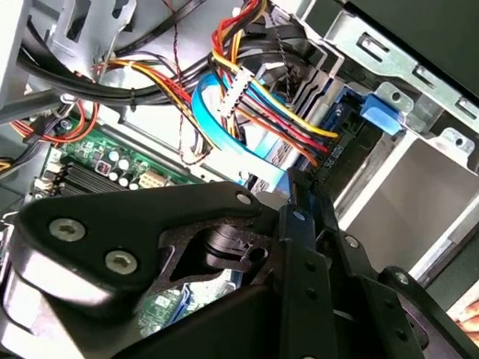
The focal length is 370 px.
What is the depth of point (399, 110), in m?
0.15
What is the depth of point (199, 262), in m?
0.11
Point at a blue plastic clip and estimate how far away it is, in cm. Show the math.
Position in the image: (380, 110)
Endpoints: (364, 104), (403, 129)
Span in the image = √((403 - 364)² + (129 - 104)²) = 46 px
Actual span ≈ 2.0 cm
Distance = focal length · actual span / span in the image = 370 · 2.0 / 46 = 16.1 cm
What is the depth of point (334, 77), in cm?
18.4
